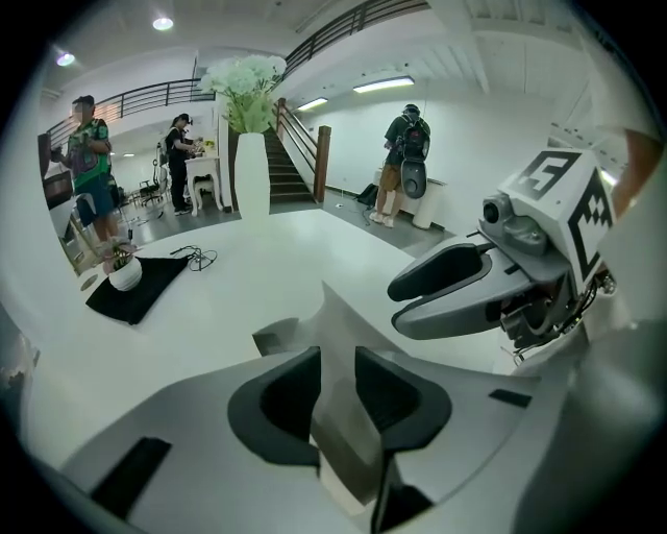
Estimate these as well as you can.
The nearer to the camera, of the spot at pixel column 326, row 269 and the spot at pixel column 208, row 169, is the spot at pixel column 326, row 269.
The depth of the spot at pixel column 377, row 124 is eight feet.
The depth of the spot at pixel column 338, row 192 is twelve feet.
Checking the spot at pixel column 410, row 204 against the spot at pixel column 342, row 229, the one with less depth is the spot at pixel column 342, row 229.
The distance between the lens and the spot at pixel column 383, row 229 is six feet.
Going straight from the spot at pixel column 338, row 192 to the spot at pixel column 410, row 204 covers six feet.
